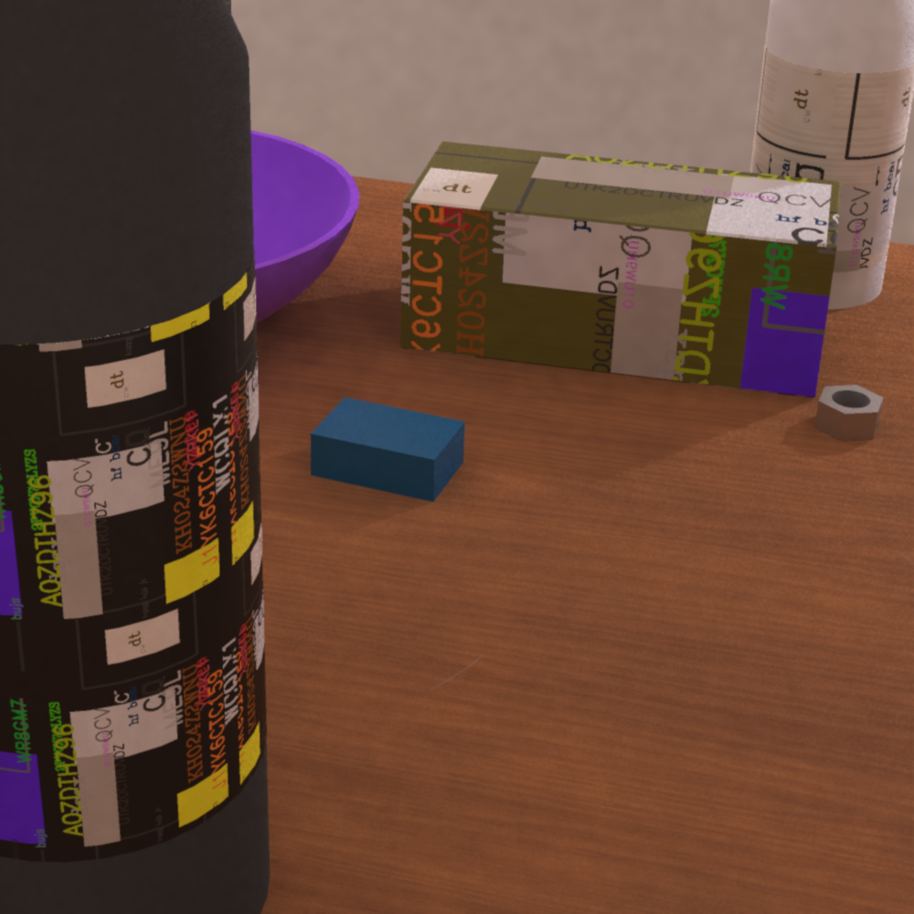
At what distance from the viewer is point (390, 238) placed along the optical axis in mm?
725

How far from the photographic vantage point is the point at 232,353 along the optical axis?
1.058ft

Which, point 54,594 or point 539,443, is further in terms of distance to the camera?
point 539,443

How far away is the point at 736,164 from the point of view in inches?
40.86

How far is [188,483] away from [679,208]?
325mm

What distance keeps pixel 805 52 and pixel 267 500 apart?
9.95 inches

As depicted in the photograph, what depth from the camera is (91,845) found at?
1.142ft

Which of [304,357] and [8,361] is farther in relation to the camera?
[304,357]

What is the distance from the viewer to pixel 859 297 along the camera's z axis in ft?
2.23

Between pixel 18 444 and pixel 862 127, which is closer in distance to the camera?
pixel 18 444

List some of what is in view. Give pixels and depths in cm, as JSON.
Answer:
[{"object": "block", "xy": [387, 449], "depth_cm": 54.5}, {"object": "nut", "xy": [848, 412], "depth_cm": 58.5}]

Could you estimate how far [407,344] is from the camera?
0.64 m

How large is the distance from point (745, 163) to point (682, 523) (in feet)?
1.76

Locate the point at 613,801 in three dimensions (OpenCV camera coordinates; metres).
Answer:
(0.037, 0.081, 0.431)

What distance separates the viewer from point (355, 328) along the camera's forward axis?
25.64 inches

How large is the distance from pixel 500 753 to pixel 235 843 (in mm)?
92

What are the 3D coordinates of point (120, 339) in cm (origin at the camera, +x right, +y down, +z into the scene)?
(-5.5, -1.9, 30.0)

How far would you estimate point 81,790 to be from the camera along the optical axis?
0.34 meters
